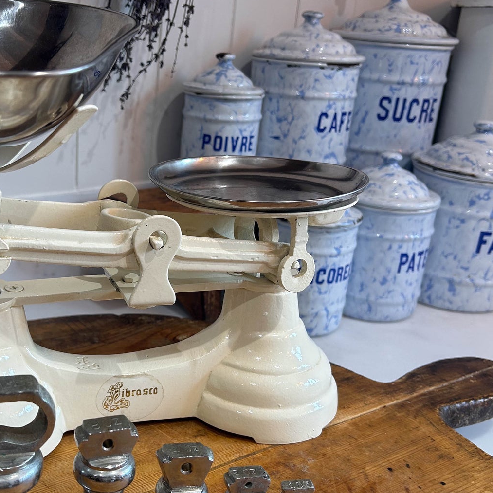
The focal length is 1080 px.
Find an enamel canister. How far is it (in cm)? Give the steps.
Pixel: (475, 219)
Edges: (466, 310), (484, 122)
Size in the image = √((484 − 466)² + (310 − 122)²) = 189 px
Physical size ≈ 19.7 cm
Depth = focal length × physical size / size in the image = 1080 × 19.7 / 189 = 112.6 cm
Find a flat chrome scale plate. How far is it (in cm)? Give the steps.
Pixel: (257, 185)
Edges: (150, 177), (363, 189)
Size in the image = √((363 − 150)² + (189 − 177)²) = 213 px
Physical size ≈ 15.9 cm
Depth = focal length × physical size / size in the image = 1080 × 15.9 / 213 = 80.6 cm
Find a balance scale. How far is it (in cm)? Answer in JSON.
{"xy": [135, 247], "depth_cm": 71.2}
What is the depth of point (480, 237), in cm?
113.3
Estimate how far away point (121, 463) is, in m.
0.643
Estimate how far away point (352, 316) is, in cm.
115.1
